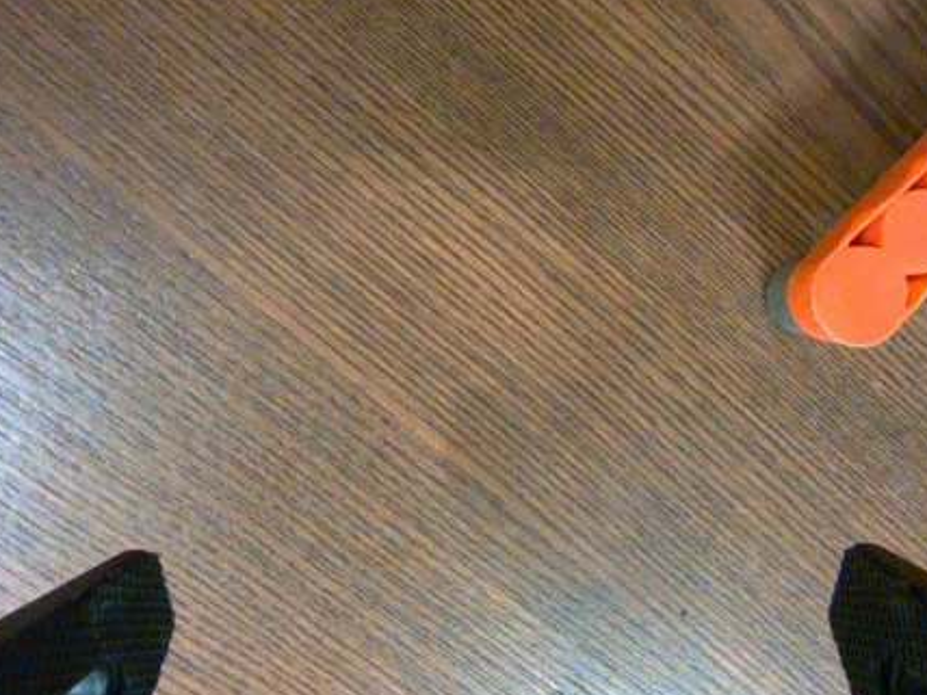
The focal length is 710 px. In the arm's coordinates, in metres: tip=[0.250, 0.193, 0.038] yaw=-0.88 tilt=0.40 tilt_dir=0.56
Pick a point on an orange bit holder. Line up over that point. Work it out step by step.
Orange bit holder: at (843, 295)
Going straight down, the gripper lands at: (489, 485)
Offset right in the image ≈ 0.063 m
Offset up in the image ≈ 0.040 m
Image right, in the arm's axes = (cos(yaw), sin(yaw)) = (cos(-0.88), sin(-0.88)) = (0.637, -0.771)
Image up, in the arm's axes = (-sin(yaw), cos(yaw)) = (0.771, 0.637)
Move = offset right * image right + offset up * image up = 0.063 * (0.637, -0.771) + 0.040 * (0.771, 0.637) = (0.071, -0.023) m
Goal = tip + move = (0.250, 0.193) + (0.071, -0.023) = (0.321, 0.170) m
Distance to move = sqrt(0.071^2 + (-0.023)^2) = 0.075 m
Already lined up (within 0.02 m)? 0.075 >= 0.02, so no
